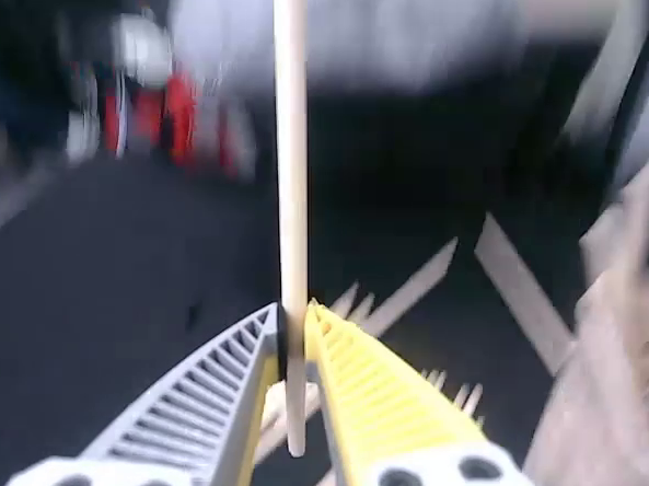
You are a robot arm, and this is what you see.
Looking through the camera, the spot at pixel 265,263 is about 42.2 cm away.
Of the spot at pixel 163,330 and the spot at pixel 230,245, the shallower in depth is the spot at pixel 163,330.
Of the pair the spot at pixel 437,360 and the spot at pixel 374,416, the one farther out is the spot at pixel 437,360.
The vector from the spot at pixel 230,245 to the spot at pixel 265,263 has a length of 4.0 cm.
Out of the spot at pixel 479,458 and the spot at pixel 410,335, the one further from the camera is the spot at pixel 410,335.
